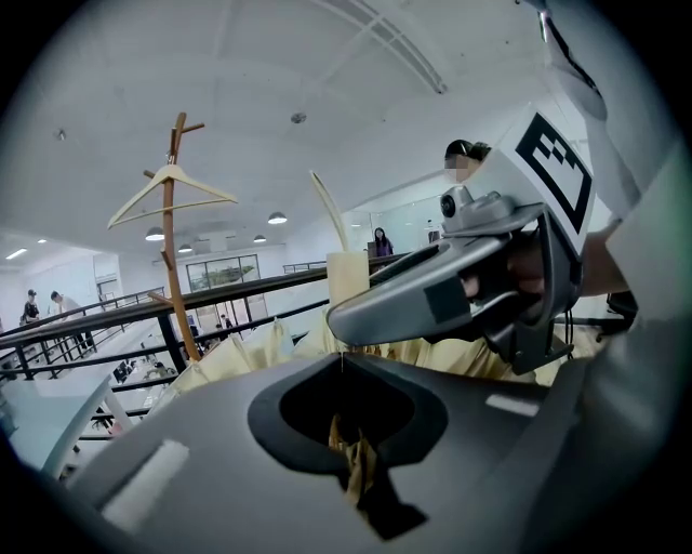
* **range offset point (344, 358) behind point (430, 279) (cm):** 3
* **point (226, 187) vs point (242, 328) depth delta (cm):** 227
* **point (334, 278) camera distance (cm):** 10
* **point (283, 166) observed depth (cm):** 294
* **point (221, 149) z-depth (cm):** 212
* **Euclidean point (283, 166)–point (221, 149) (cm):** 127
